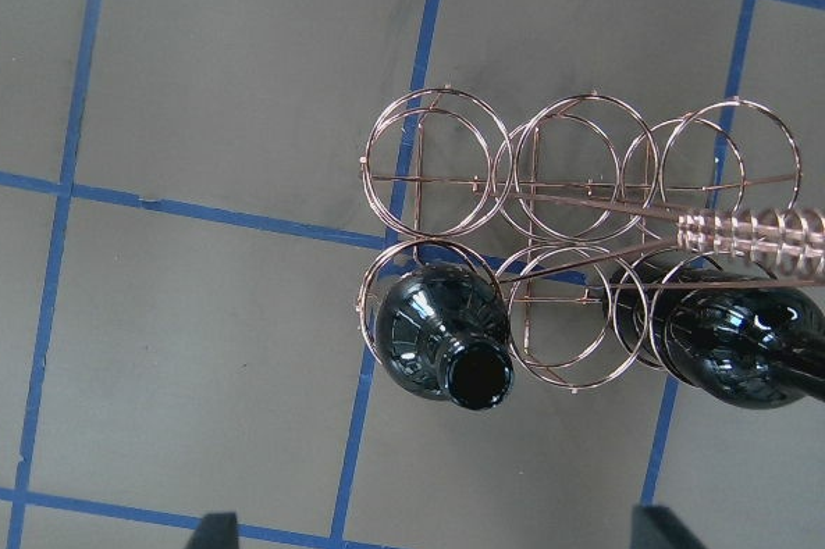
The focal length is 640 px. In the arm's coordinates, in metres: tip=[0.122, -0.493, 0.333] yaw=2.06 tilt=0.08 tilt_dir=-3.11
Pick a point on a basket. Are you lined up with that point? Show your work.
Basket: pixel (756, 227)
Where the gripper would land: (396, 389)
Error right in the picture ≈ 0.091 m
Error up in the picture ≈ 0.073 m
Picture right, in the arm's axes = (cos(yaw), sin(yaw)) = (cos(2.06), sin(2.06)) = (-0.470, 0.883)
Picture up, in the arm's axes = (-sin(yaw), cos(yaw)) = (-0.883, -0.470)
Move = error right × picture right + error up × picture up = 0.091 × (-0.470, 0.883) + 0.073 × (-0.883, -0.470) = (-0.107, 0.046) m
Target = tip + move = (0.122, -0.493) + (-0.107, 0.046) = (0.015, -0.447) m
Length of the move = √((-0.107)² + 0.046²) = 0.116 m
Lined up (within 0.02 m)? 0.116 ≥ 0.02, so no
